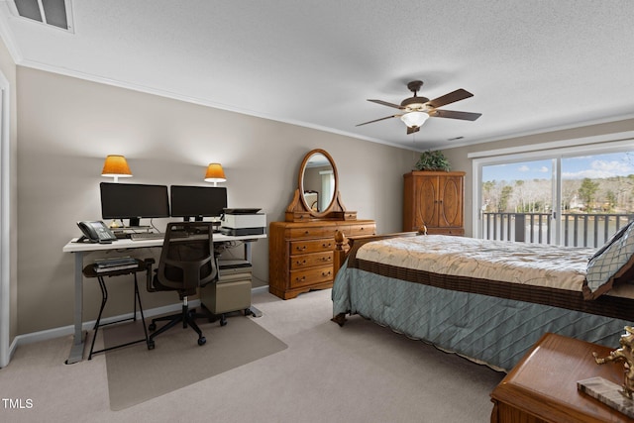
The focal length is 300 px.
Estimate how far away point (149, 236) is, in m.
2.61
